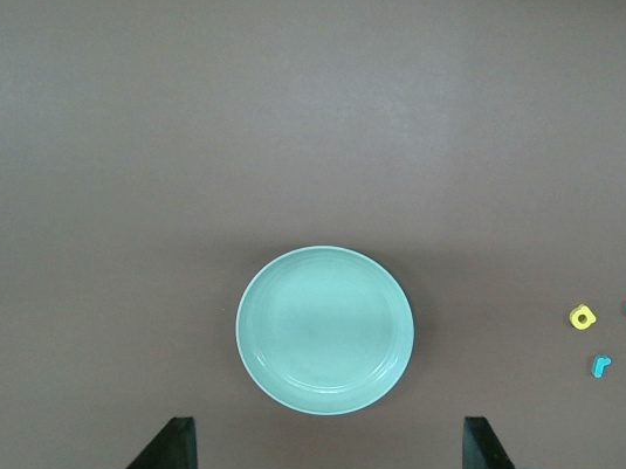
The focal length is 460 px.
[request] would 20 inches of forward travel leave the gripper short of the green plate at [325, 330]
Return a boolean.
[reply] False
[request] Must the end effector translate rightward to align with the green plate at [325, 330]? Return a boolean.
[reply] False
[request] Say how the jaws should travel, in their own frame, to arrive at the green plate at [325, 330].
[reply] Left 1.1 inches, down 2.2 inches, forward 14.1 inches
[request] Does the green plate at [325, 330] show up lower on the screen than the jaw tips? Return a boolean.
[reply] False
